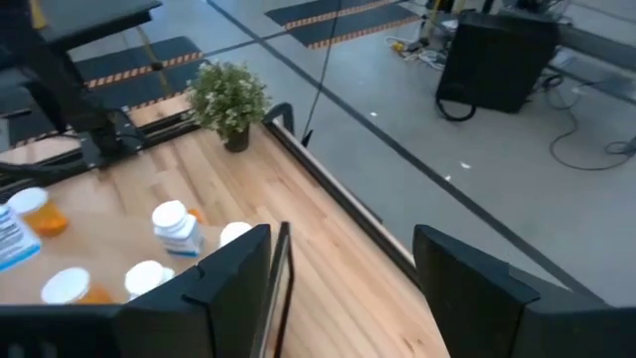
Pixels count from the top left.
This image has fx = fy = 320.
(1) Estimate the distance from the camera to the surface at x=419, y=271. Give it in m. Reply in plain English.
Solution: Judging by eye, the surface at x=419, y=271 is 0.10 metres from the camera.
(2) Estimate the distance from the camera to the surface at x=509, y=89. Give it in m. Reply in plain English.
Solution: Judging by eye, the surface at x=509, y=89 is 2.19 metres from the camera.
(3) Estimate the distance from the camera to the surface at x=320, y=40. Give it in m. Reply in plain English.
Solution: Judging by eye, the surface at x=320, y=40 is 3.10 metres from the camera.
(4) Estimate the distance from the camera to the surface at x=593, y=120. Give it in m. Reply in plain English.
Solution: Judging by eye, the surface at x=593, y=120 is 2.31 metres from the camera.
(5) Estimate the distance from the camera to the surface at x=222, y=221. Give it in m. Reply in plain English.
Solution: Judging by eye, the surface at x=222, y=221 is 0.68 metres from the camera.
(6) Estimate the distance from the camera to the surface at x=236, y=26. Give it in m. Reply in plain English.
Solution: Judging by eye, the surface at x=236, y=26 is 3.28 metres from the camera.
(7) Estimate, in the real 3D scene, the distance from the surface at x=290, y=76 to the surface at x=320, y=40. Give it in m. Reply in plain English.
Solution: A straight line from the surface at x=290, y=76 to the surface at x=320, y=40 would be 0.71 metres long.
